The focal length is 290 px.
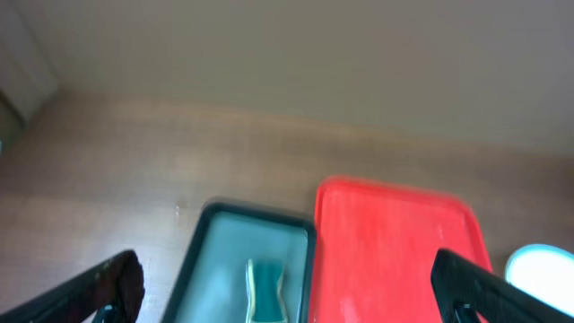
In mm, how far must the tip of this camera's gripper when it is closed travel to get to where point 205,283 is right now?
387

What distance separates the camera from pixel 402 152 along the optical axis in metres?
0.633

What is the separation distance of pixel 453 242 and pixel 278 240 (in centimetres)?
30.8

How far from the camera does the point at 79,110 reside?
627 millimetres

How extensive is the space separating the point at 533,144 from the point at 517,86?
0.674 feet

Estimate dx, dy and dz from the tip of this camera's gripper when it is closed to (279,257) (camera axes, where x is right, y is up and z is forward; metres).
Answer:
(-0.012, -0.120, 0.370)

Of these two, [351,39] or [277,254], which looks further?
[351,39]

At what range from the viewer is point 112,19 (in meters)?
0.524

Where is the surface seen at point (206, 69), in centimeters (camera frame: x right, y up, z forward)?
(-16.4, 18.9, 59.3)

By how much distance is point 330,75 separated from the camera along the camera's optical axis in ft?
1.898

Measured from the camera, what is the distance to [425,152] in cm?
64.1

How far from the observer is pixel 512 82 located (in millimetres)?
549

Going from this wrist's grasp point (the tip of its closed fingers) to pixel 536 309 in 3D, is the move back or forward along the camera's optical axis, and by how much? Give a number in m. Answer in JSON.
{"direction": "back", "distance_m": 0.037}

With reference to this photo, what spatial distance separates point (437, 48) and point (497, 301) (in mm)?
546

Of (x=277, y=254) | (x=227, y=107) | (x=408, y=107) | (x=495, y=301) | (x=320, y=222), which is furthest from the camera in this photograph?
(x=227, y=107)

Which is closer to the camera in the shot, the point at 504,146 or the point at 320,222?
the point at 320,222

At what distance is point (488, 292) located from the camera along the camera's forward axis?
6.9 centimetres

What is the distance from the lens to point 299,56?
21.60 inches

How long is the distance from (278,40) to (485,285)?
20.75 inches

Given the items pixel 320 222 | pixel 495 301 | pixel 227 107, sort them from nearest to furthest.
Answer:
1. pixel 495 301
2. pixel 320 222
3. pixel 227 107

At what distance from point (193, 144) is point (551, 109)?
73.5cm

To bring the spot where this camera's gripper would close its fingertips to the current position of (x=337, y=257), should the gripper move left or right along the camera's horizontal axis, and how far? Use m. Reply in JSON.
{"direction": "right", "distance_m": 0.083}

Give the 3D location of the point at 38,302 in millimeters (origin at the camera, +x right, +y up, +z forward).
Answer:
(-54, -30, 62)

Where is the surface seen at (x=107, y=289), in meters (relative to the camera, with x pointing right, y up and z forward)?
(-0.049, -0.034, 0.078)

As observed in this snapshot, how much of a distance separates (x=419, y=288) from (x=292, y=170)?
296 millimetres

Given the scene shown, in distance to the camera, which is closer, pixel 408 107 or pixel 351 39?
pixel 351 39

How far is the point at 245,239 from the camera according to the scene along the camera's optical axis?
47.9 centimetres
